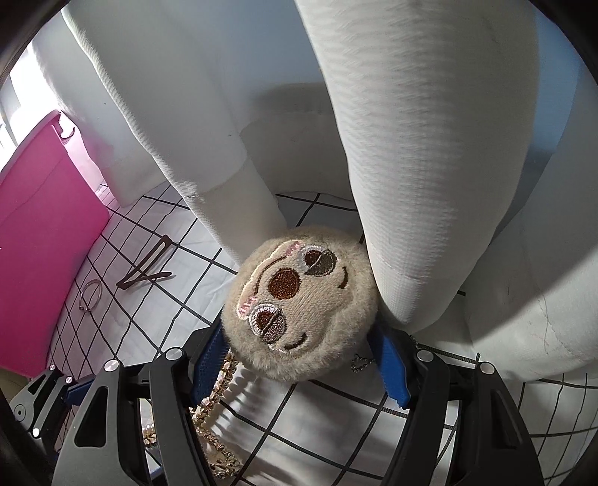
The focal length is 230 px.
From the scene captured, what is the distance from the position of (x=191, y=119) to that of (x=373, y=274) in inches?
3.85

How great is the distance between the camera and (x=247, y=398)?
0.353 feet

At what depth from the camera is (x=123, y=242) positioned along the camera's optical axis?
0.208m

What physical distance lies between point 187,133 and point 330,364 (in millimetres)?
108

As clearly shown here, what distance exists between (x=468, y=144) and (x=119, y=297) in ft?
0.813

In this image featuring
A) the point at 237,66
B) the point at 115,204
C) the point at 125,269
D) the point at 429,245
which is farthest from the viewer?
the point at 115,204

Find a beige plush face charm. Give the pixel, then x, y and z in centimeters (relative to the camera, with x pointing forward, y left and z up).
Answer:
(295, 303), at (9.0, 0.2, -1.9)

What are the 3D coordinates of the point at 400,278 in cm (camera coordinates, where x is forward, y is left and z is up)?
(6.6, -3.1, -0.7)

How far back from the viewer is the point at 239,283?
0.099 m

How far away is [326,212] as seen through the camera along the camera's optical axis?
0.168 meters

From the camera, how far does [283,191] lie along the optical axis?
188 millimetres

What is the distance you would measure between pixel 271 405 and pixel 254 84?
0.191 meters

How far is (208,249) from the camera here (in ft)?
0.560

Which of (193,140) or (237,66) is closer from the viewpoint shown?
(193,140)

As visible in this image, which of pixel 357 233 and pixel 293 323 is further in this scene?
pixel 357 233

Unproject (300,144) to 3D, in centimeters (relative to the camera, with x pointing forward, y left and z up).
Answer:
(14.7, -0.1, 7.7)

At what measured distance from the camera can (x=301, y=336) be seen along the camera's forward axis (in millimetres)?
85

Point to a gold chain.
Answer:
[205, 408]

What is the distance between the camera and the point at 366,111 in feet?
0.108
